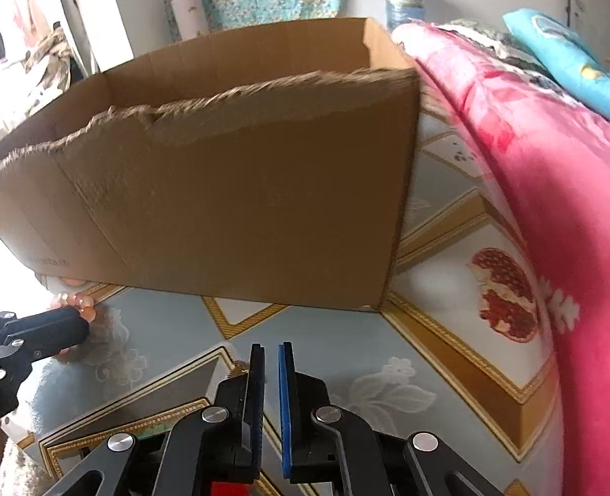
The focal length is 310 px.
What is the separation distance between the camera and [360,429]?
72mm

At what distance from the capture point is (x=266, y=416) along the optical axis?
118 millimetres

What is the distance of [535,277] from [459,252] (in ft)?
0.219

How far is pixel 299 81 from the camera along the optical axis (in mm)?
72

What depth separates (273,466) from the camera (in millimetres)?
102

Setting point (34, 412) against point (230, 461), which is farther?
point (34, 412)

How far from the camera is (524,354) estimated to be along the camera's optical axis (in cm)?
12.2

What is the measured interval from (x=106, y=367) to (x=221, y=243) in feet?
0.330

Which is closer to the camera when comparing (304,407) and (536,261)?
(304,407)

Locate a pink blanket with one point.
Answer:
(568,230)

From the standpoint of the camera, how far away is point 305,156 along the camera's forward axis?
0.090m

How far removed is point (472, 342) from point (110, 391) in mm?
189

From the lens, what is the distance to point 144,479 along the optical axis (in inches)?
2.06

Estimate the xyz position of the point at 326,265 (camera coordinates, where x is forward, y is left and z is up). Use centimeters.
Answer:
(12.7, -0.9, -0.7)

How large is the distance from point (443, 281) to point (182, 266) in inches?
5.48

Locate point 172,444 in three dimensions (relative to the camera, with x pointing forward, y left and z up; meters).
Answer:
(0.059, 0.032, -0.048)

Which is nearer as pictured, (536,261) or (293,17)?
(536,261)

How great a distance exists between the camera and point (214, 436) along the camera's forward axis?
6.8cm
